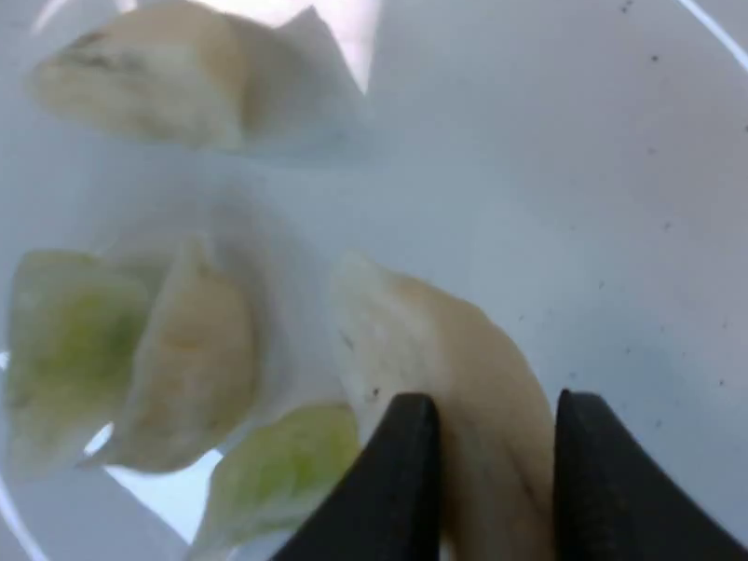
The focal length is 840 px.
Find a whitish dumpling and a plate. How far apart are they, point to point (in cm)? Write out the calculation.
Whitish dumpling: pixel (191, 394), depth ≈ 19.4 cm
Plate: pixel (596, 119), depth ≈ 18.8 cm
Offset across the image ≈ 11.1 cm
Depth offset = 19.4 - 18.8 = 0.6 cm
Straight-line distance = √(offset across the image² + depth offset²) = √(11.1² + 0.6²) = 11.1 cm
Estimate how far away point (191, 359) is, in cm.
19.2
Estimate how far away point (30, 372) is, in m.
0.204
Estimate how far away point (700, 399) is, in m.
0.183
